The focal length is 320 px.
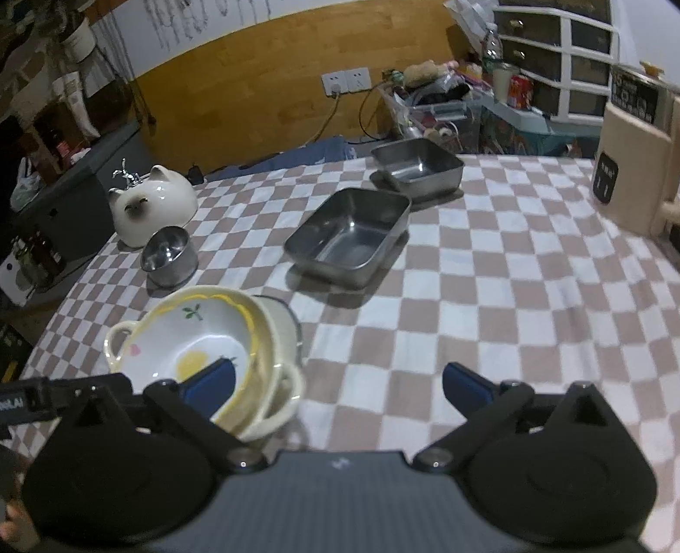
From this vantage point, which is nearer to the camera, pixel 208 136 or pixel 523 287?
pixel 523 287

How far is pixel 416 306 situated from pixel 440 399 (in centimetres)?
9.9

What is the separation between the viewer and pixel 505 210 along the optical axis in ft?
1.25

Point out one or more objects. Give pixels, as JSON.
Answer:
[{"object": "beige appliance", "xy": [640, 168]}]

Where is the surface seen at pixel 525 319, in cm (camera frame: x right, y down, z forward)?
(17.3, 3.8, 26.4)

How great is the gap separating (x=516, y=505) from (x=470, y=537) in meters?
0.01

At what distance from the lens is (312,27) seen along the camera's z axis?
88.8 cm

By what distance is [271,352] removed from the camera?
22.6 centimetres

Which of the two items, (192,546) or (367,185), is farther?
(367,185)

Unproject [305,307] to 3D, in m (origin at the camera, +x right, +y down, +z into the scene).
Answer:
(-0.035, 0.032, 0.334)

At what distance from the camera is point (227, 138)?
1169mm

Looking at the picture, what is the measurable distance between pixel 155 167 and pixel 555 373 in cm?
62.6

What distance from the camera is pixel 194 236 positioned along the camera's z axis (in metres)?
0.50

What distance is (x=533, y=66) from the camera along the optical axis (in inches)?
22.76

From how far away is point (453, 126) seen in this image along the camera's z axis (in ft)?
2.66

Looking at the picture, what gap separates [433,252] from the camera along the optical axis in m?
0.35

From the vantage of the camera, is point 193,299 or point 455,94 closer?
point 193,299

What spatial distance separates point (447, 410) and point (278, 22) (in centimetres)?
123.6
